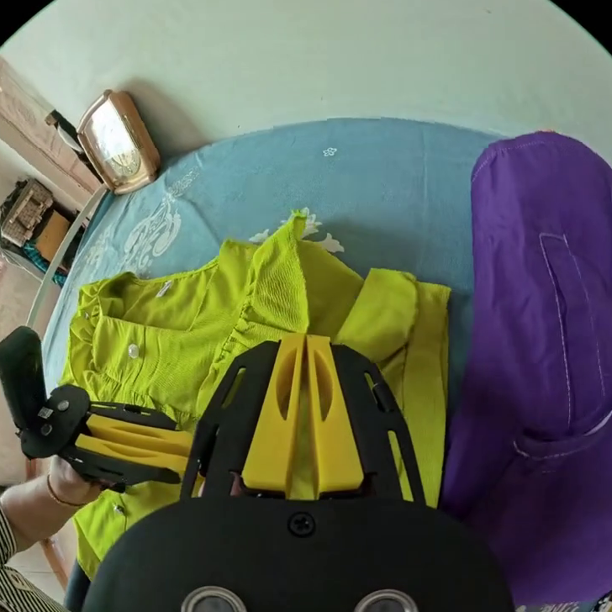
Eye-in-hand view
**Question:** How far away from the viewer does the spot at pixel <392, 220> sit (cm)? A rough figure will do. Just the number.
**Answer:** 28

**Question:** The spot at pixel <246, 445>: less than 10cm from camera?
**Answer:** Yes.

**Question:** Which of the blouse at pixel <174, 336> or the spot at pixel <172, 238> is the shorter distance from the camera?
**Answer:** blouse at pixel <174, 336>

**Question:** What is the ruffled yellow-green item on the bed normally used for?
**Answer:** Wearing as clothing

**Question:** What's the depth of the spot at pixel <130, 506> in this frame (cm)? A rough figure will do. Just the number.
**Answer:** 22

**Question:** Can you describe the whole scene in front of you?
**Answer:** A yellow-green garment with ruffles lies on a blue patterned cloth, with a purple fabric item to its right. Two black grippers with yellow fingers reach over the garment, and a person's hand is visible at the one on the left. A framed object with a shiny surface stands at the back left, near a pale wall.

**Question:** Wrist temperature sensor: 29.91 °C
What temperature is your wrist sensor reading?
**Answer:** 29.91 °C

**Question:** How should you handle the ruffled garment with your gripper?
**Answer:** Grip the fabric gently and lift it slowly so the ruffles and buttons don't snag or tear.

